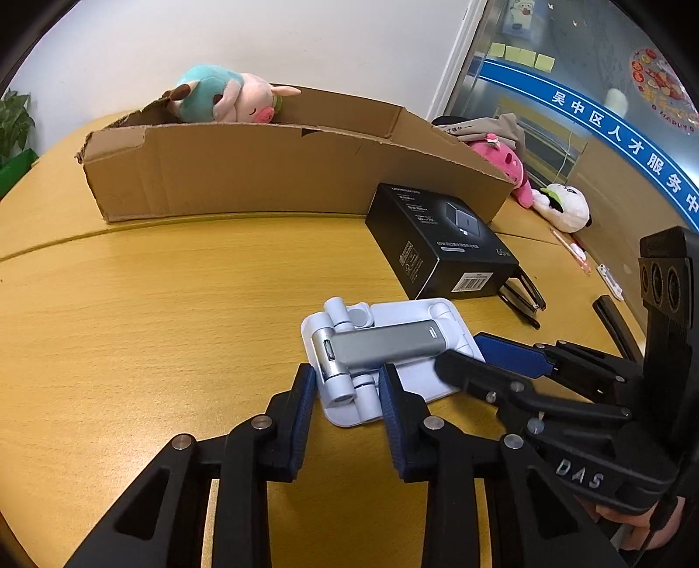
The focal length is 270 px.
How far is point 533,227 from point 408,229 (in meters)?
0.435

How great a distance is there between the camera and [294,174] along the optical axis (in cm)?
18.2

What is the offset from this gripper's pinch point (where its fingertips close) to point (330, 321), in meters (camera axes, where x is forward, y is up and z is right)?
(0.002, 0.025, -0.007)

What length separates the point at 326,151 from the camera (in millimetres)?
171

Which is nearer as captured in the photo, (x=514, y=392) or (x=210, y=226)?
(x=514, y=392)

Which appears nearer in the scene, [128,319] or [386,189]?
[128,319]

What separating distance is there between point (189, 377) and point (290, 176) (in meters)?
0.153

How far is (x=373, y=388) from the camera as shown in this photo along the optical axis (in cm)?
11.9

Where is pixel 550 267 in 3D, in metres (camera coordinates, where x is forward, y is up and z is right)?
(0.327, 0.054, 0.319)

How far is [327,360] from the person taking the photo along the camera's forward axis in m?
0.115

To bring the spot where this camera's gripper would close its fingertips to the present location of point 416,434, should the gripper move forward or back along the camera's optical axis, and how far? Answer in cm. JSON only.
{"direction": "back", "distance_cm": 5.7}

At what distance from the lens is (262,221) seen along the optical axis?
20.5cm

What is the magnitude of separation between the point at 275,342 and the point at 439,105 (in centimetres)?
119.9

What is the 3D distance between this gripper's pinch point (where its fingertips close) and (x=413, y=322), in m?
0.044

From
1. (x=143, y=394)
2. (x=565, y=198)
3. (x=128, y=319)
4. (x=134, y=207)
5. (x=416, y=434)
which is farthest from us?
(x=565, y=198)

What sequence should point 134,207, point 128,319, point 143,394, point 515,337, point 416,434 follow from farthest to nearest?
point 515,337 > point 134,207 > point 128,319 > point 143,394 > point 416,434

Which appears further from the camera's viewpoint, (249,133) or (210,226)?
(210,226)

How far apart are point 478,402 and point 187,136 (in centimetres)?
24.9

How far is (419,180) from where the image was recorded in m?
0.215

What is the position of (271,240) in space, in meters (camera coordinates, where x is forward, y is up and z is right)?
(0.193, 0.046, -0.055)

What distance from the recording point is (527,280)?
0.647 feet

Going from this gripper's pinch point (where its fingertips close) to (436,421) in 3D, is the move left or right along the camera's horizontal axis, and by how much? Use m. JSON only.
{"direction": "right", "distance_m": 0.029}

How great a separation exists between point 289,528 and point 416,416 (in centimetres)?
7.4

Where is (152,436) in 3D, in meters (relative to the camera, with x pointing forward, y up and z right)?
(0.088, -0.062, -0.089)

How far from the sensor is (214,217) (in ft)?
0.632

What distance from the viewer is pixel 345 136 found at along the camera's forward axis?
0.531 feet

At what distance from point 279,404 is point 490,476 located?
0.075 meters
